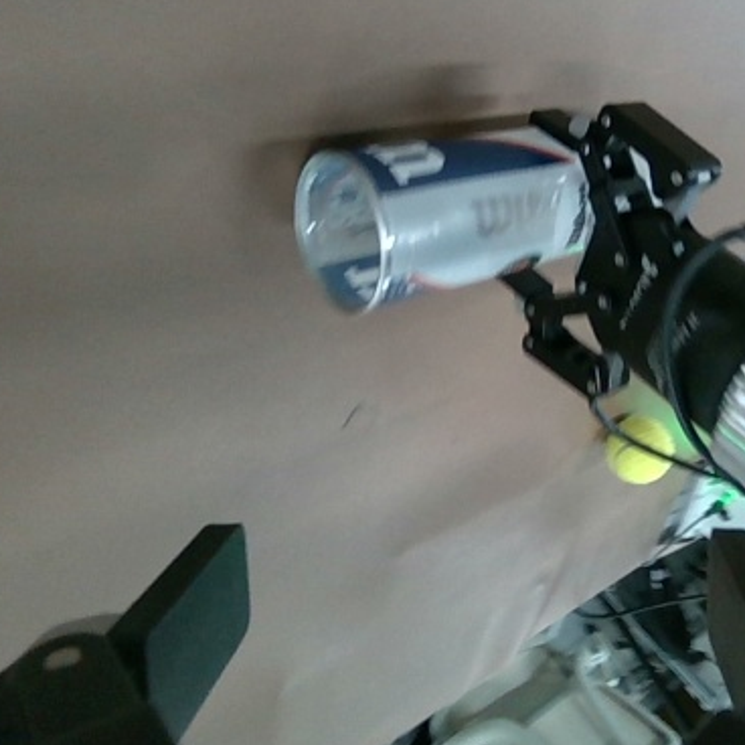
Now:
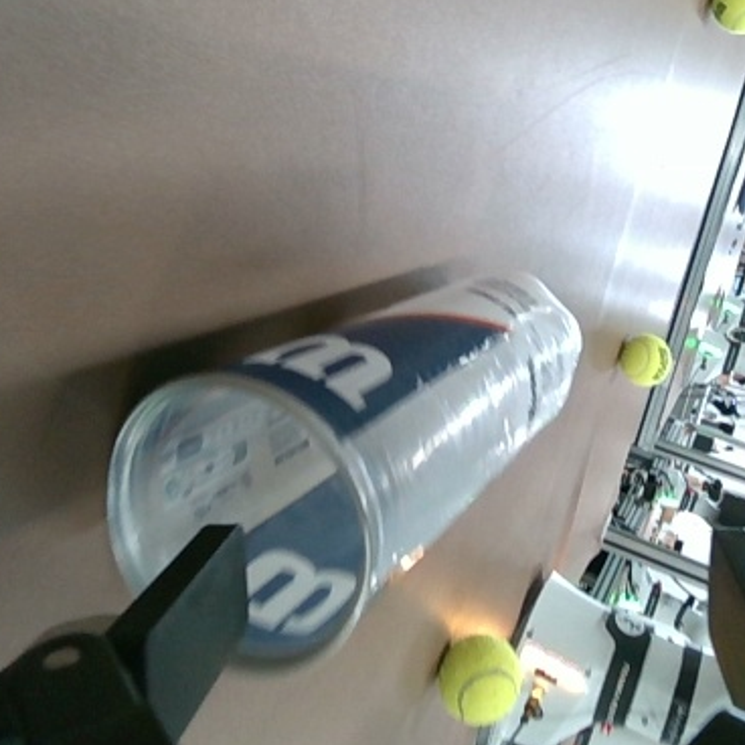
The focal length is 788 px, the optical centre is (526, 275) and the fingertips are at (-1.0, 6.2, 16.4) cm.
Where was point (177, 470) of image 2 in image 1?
[340, 207]
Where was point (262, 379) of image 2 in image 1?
[358, 158]
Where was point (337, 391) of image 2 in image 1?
[394, 173]
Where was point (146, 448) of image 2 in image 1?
[318, 190]
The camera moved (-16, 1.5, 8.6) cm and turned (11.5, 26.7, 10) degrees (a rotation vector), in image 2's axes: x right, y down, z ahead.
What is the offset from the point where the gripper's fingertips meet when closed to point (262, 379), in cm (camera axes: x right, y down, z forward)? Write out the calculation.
In image 1: (358, 158)
Lens distortion: small
Without the rotation = (358, 158) rotated by (-11.5, -26.7, -10) degrees = (-111, 387)
Shift in x = -111 − 262 = -373 px
Pixels from centre = -111 − 526 = -637 px
Depth = (focal length × move right − pixels from centre × move ahead) / shift = (788 × (-16) − (-637) × 8.6) / (-373) = (-12608 − (-5478.2)) / (-373) = -7129.8 / (-373) = 19.1 cm
Right of the camera = (x − centre x) × depth / focal length = (262 − 526) × 19.1 / 788 = -6.4 cm
Down from the camera = (y − centre y) × depth / focal length = (379 − 275) × 19.1 / 788 = 2.5 cm
Offset = (right, down, depth) − fingertips = (-6.4, 2.5, 19.1) − (-1.0, 6.2, 16.4) = (-5.4, -3.7, 2.7) cm
If I closed now, would that point be between the fingertips? no
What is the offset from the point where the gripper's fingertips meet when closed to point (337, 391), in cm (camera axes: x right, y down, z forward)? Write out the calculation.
In image 1: (394, 173)
Lens distortion: small
Without the rotation = (394, 173) rotated by (-11.5, -26.7, -10) degrees = (-54, 397)
Shift in x = -54 − 337 = -391 px
Pixels from centre = -54 − 526 = -580 px
Depth = (focal length × move right − pixels from centre × move ahead) / shift = (788 × (-16) − (-580) × 8.6) / (-391) = (-12608 − (-4988)) / (-391) = -7620 / (-391) = 19.5 cm
Right of the camera = (x − centre x) × depth / focal length = (337 − 526) × 19.5 / 788 = -4.7 cm
Down from the camera = (y − centre y) × depth / focal length = (391 − 275) × 19.5 / 788 = 2.9 cm
Offset = (right, down, depth) − fingertips = (-4.7, 2.9, 19.5) − (-1.0, 6.2, 16.4) = (-3.7, -3.3, 3.1) cm
If I closed now, would that point be between the fingertips? no
